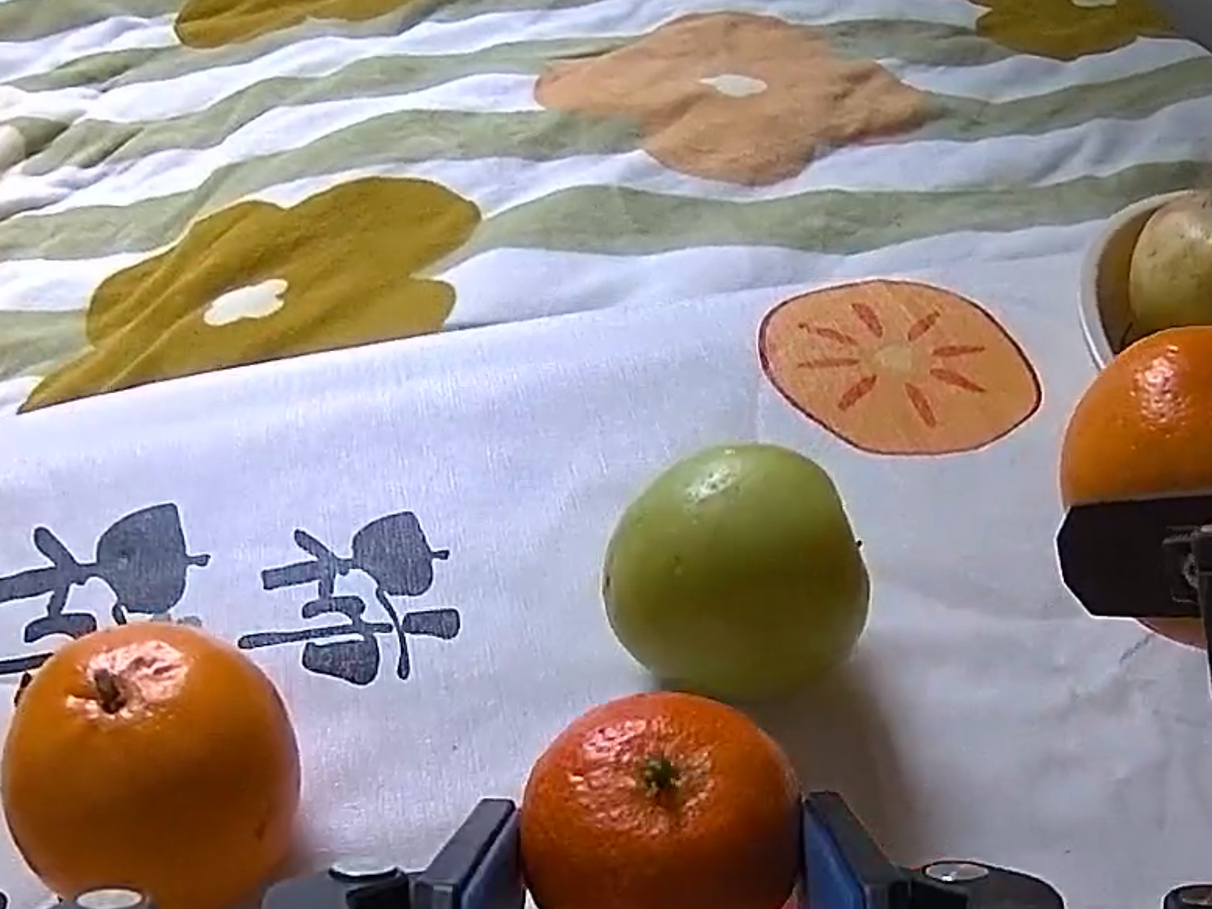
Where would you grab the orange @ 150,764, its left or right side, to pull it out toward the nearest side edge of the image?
left

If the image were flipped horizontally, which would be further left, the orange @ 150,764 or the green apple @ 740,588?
the green apple

